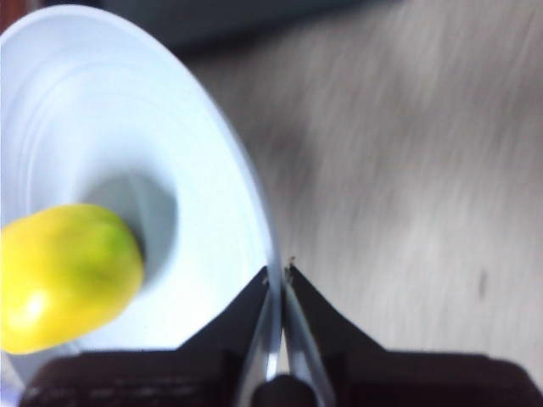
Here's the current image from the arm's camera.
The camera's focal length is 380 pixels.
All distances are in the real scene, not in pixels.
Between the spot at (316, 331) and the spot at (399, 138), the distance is 118 mm.
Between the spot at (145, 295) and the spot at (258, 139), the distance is 100 mm.
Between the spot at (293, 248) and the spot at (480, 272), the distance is 91 mm.
